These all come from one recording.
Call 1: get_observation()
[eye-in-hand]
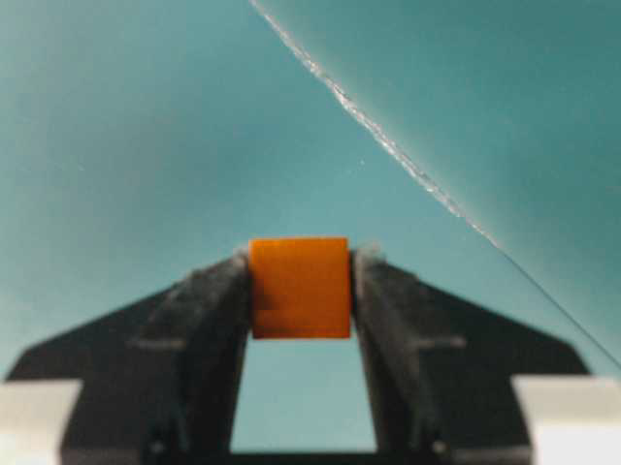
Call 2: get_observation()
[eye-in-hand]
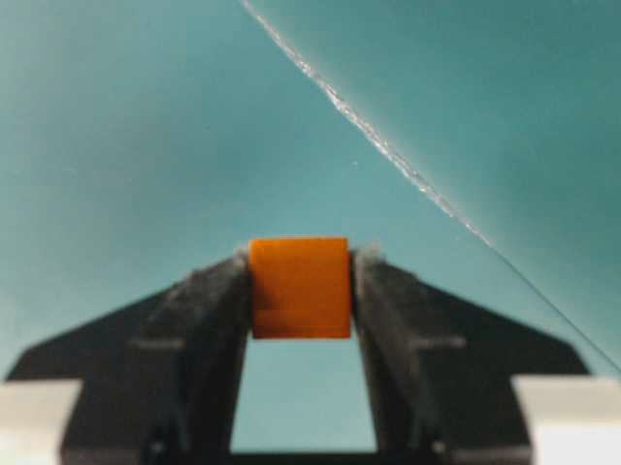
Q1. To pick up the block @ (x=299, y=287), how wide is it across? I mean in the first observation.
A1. Roughly 0.022 m.

